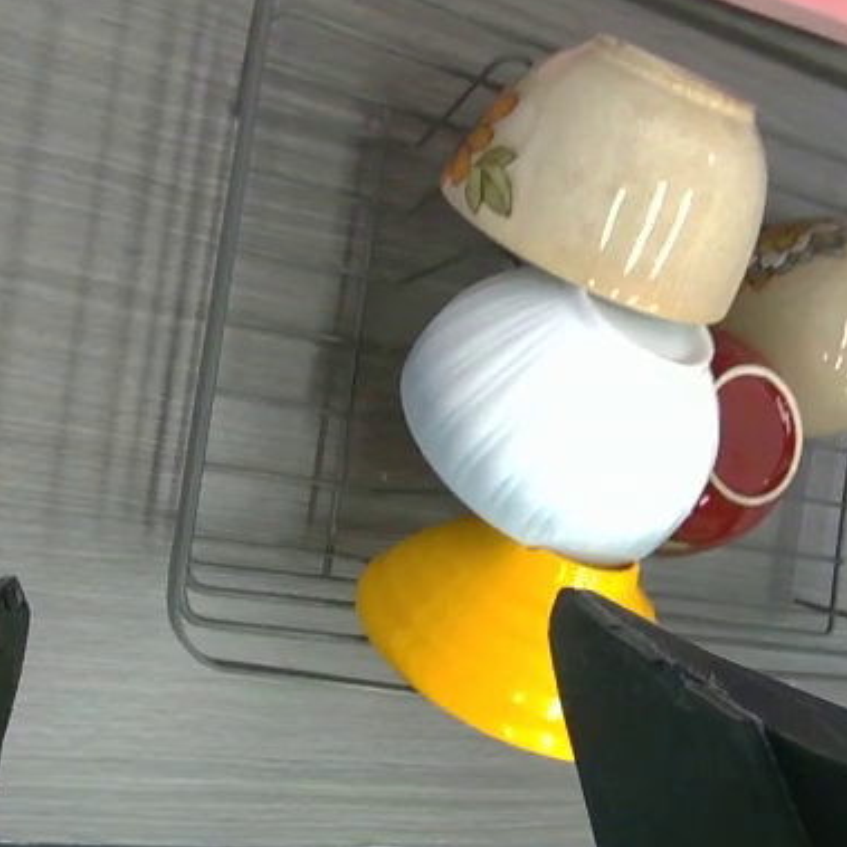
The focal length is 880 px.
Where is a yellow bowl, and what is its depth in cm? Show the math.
Position in the image: (457, 602)
Opposite edges: (449, 712), (530, 550)
Span in pixels = sqrt((530 - 449)^2 + (712 - 550)^2) = 181 px
Real span: about 6.0 cm
Distance from the camera = focal length * real span / span in pixels = 880 * 6.0 / 181 = 29.2 cm
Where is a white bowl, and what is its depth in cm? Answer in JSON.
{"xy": [562, 407], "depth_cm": 27.4}
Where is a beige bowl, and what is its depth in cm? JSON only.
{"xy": [615, 168], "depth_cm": 26.8}
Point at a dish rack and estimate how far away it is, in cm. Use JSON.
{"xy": [343, 246], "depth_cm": 39.0}
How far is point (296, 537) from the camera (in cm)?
38.8
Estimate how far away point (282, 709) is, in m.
0.390
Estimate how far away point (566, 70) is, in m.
0.278
